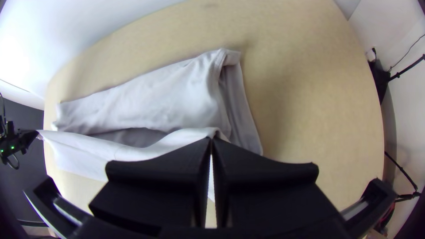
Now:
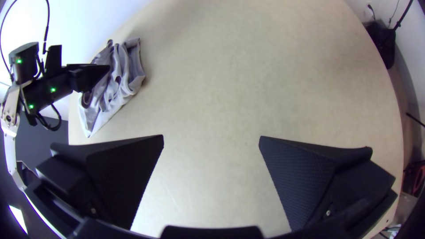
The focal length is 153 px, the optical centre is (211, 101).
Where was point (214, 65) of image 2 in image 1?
hidden
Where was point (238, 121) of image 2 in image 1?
hidden
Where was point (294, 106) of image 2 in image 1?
hidden
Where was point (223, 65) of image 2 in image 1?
hidden
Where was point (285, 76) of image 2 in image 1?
hidden
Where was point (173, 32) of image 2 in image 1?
hidden
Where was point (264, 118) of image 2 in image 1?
hidden
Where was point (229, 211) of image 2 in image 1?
out of view
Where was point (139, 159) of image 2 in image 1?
on the gripper
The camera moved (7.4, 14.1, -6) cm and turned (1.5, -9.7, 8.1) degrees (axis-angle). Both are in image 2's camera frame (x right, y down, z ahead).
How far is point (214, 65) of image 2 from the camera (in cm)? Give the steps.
Match in image 1: hidden, so can't triangulate
Depth ≈ 25.2 cm
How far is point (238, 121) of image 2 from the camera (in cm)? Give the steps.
Match in image 1: hidden, so can't triangulate
Depth ≈ 21.7 cm
